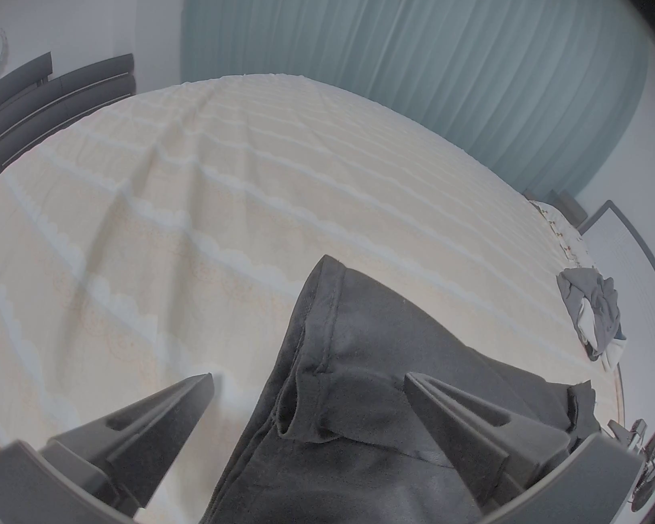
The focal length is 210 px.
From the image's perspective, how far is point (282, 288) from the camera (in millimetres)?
142

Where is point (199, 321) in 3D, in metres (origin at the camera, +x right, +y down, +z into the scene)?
(-0.077, 0.035, 0.109)

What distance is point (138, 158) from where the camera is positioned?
0.573 feet

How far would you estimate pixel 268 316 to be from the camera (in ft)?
0.41

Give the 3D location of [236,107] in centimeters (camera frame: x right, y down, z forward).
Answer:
(-17.2, -31.1, 34.0)

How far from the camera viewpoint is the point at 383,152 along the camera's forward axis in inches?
14.86

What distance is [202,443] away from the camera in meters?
0.07

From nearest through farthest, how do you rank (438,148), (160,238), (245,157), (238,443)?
(238,443) → (160,238) → (245,157) → (438,148)

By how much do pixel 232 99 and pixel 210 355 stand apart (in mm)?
527

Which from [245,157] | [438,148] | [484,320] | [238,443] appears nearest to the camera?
[238,443]

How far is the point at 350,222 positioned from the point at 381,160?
0.21m

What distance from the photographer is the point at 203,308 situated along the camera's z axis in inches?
4.51

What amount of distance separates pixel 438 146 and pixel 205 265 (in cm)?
84.8

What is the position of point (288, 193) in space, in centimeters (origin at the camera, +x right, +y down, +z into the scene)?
(-3.9, -7.1, 20.7)

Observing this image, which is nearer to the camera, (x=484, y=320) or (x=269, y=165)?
(x=484, y=320)

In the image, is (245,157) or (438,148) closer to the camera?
(245,157)

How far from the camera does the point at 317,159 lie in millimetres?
272

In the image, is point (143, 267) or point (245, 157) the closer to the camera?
point (143, 267)

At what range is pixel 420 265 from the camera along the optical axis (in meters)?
0.21

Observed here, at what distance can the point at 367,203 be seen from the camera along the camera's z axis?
0.788 ft

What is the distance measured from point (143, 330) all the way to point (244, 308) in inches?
2.56

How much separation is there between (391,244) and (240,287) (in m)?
0.15

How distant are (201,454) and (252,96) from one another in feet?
2.06
